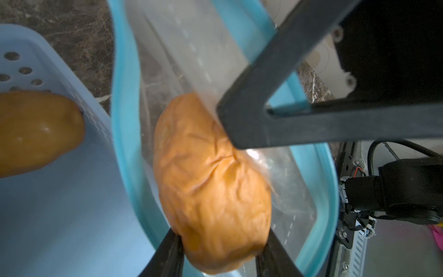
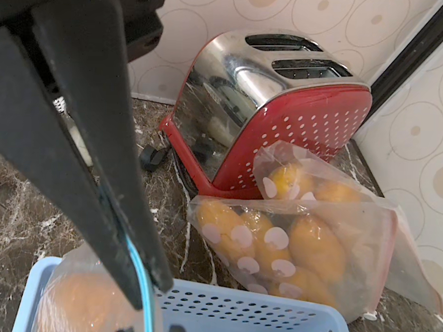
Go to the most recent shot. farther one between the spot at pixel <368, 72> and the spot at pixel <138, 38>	the spot at pixel <368, 72>
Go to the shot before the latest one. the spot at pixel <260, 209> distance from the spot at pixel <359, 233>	41.4 cm
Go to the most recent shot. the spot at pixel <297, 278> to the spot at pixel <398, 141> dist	45.8 cm
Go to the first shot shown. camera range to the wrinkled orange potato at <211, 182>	6.7 cm
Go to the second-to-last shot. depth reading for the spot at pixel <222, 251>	6.7 cm
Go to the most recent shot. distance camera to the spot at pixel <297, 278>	40.5 cm
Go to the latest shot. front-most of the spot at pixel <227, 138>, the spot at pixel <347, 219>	the spot at pixel <347, 219>
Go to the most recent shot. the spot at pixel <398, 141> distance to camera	74.9 cm
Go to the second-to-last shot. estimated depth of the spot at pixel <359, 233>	33.1 cm
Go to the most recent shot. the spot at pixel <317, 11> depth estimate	62.4 cm
